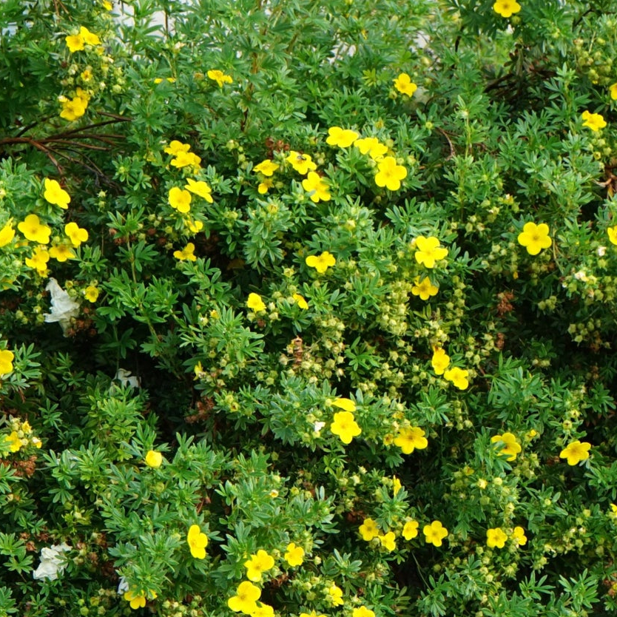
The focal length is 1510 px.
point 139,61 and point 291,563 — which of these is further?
point 139,61

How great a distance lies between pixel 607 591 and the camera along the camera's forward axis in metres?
2.28

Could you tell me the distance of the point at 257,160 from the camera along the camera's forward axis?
7.43ft

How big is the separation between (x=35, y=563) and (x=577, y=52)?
1.13m

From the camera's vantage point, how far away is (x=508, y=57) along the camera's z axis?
97.0 inches

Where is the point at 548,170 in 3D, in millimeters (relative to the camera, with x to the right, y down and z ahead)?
(349, -200, 2228)

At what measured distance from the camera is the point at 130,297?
2151 mm

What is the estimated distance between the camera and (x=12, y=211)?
6.78 ft

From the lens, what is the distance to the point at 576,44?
237 centimetres

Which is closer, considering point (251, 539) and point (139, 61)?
point (251, 539)

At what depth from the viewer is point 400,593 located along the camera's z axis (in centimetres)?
220

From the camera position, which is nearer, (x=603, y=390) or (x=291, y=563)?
(x=291, y=563)

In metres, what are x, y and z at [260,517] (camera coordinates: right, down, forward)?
(-0.06, 0.27, 1.95)

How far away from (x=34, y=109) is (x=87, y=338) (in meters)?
0.39

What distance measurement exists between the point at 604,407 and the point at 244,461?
0.61 metres

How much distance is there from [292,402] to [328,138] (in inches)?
17.3

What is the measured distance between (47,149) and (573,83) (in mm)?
831

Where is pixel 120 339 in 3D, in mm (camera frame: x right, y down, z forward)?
(-281, 47, 2251)

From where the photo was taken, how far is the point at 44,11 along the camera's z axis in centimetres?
243

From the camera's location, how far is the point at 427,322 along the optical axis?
7.22ft

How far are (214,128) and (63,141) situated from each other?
28 cm
